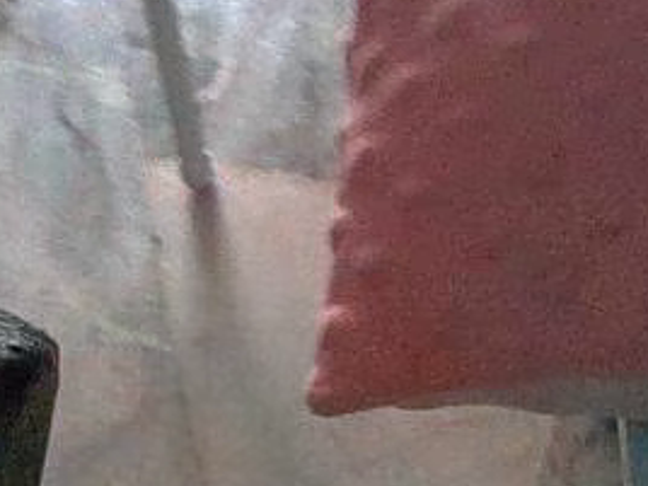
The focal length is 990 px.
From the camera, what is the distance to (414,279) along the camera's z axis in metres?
0.219

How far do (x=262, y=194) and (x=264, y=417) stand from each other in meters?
0.169

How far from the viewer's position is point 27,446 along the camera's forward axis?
0.291 feet

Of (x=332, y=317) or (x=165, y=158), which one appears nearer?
(x=332, y=317)

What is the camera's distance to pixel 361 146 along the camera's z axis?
0.231m

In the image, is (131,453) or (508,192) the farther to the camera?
(131,453)

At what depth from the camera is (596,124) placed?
0.677ft

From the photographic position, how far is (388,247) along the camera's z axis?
0.729 ft

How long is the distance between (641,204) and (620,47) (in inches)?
1.29

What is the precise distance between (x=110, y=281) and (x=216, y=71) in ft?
0.619

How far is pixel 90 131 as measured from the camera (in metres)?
0.776

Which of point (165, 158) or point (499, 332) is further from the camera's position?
point (165, 158)

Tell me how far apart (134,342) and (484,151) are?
0.486m

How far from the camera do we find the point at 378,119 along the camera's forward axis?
9.01 inches

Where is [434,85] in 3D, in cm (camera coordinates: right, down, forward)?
(2.4, -3.5, 22.2)

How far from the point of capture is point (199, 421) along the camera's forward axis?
0.618m

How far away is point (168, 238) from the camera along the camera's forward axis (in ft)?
2.304

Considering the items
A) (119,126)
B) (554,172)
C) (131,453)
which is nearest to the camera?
(554,172)

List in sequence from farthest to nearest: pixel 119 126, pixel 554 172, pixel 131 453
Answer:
pixel 119 126, pixel 131 453, pixel 554 172

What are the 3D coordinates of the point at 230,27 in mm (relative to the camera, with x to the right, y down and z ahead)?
(-73, -169, 790)

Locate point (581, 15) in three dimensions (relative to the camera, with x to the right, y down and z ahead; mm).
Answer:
(54, -47, 210)

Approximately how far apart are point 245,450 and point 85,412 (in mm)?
121
